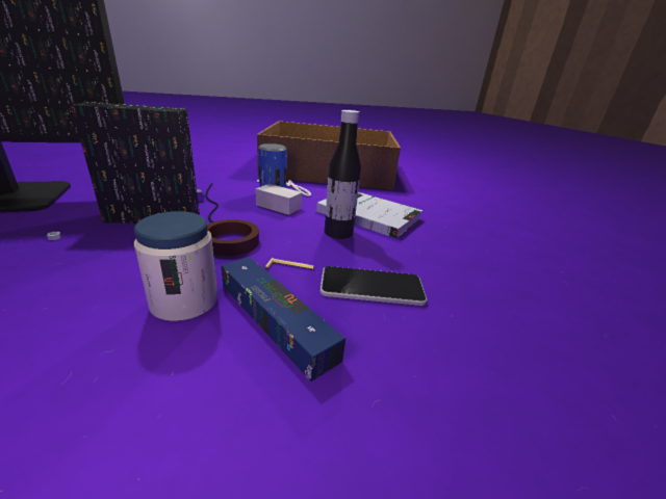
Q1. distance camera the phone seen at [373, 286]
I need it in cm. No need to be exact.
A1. 50

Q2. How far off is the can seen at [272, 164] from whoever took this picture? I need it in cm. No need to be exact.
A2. 77

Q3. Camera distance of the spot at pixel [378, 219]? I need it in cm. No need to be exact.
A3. 69

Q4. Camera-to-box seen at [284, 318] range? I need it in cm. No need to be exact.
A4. 37

